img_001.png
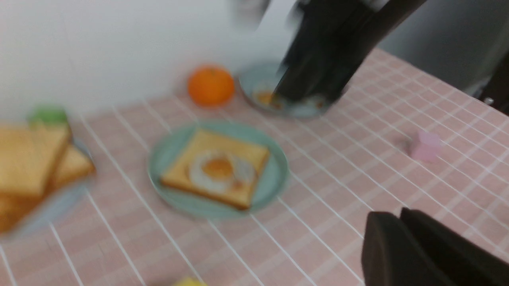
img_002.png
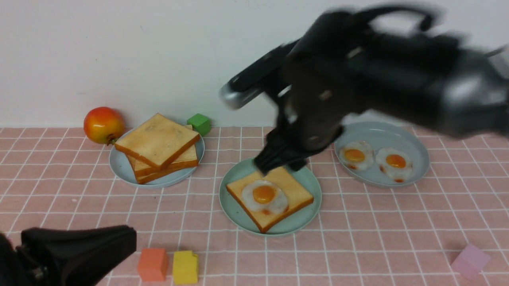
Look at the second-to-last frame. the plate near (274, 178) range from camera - 493 mm
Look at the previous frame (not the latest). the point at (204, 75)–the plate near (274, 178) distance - 211 mm
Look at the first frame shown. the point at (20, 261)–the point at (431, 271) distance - 380 mm
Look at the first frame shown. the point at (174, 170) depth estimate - 451 mm
